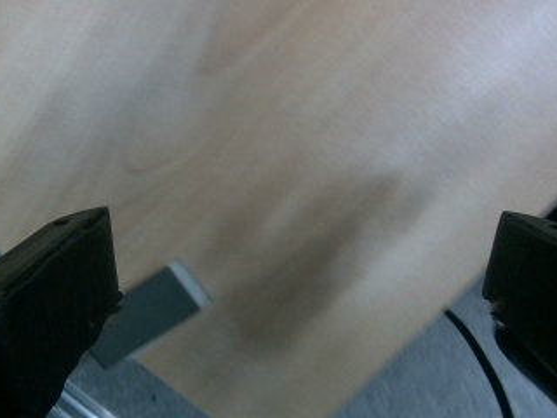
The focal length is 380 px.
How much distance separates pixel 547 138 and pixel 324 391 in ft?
0.394

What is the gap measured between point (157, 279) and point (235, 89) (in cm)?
7.2

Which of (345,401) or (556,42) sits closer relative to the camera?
(556,42)

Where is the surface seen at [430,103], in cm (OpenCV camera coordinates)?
(5.1, -3.5, 12.8)

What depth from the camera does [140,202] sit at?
0.430 feet

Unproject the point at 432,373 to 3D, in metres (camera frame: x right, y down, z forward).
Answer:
(0.310, 0.333, 0.771)

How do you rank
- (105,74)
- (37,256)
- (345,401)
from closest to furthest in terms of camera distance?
(37,256), (105,74), (345,401)

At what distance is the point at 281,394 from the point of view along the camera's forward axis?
14.5cm

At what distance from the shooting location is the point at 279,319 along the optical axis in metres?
0.140

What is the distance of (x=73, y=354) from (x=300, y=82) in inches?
3.95

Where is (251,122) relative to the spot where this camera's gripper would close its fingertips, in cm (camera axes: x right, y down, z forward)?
(-1.5, -3.7, 1.4)

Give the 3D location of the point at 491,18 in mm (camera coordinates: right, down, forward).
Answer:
(69, -62, 124)

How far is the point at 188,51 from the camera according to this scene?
0.123m

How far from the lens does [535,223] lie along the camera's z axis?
3.23 inches

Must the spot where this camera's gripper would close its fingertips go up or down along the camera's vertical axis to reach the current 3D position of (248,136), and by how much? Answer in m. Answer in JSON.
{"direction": "up", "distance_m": 0.032}

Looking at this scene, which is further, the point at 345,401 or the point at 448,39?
the point at 345,401

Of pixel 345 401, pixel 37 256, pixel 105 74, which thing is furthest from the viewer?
pixel 345 401

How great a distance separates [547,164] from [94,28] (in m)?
0.159

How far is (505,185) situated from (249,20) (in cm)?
10.4

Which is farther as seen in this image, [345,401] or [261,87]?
[345,401]

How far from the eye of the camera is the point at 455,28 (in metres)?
0.124

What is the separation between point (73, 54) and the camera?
122 mm

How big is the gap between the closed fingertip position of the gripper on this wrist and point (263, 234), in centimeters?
2.3

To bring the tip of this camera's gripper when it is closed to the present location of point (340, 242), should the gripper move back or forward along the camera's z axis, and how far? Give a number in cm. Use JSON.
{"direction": "forward", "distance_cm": 2.1}

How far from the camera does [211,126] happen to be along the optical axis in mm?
127

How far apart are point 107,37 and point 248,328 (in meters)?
0.112

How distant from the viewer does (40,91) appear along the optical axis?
0.406 feet
